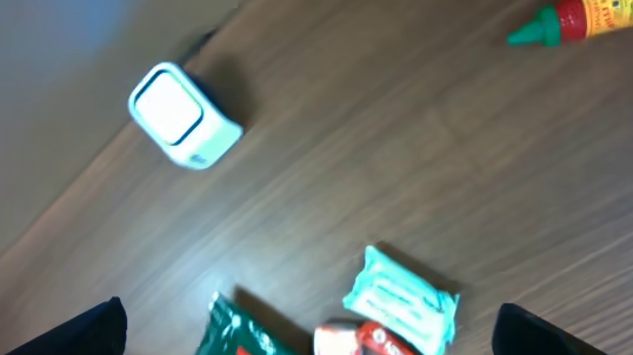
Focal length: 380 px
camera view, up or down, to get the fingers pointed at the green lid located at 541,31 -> I'd say up.
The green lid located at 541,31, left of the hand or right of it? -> Confirmed: right.
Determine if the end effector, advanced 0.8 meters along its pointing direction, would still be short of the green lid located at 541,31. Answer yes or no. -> no
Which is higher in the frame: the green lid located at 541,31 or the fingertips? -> The green lid located at 541,31 is higher in the frame.
